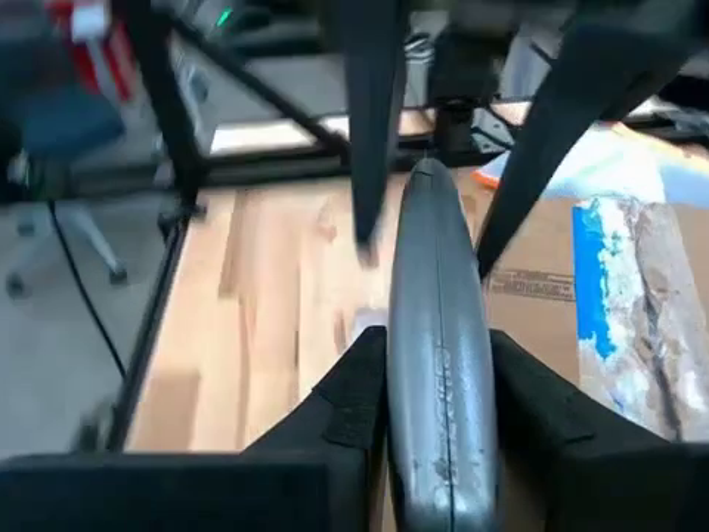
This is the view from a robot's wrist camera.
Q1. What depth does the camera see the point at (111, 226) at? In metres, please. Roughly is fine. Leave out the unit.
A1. 2.07

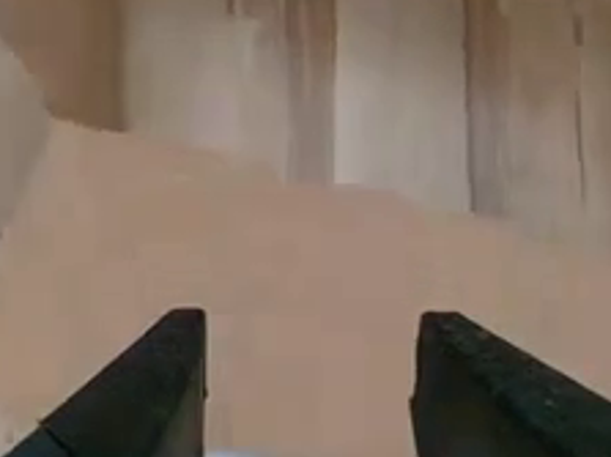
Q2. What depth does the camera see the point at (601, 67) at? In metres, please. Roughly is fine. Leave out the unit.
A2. 0.48

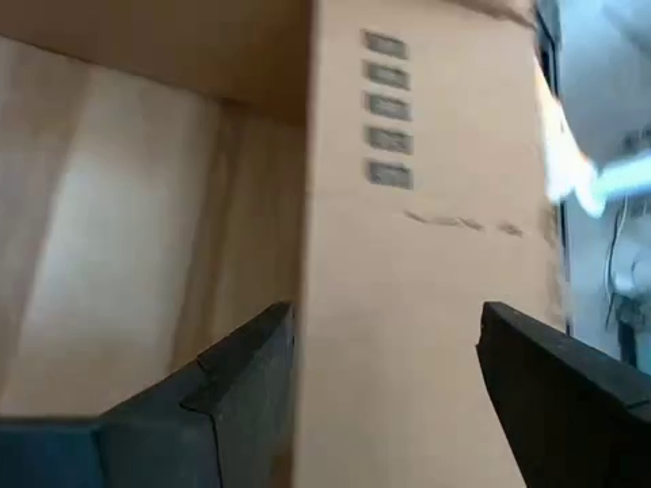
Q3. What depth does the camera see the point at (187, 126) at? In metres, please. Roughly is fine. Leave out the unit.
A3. 0.26

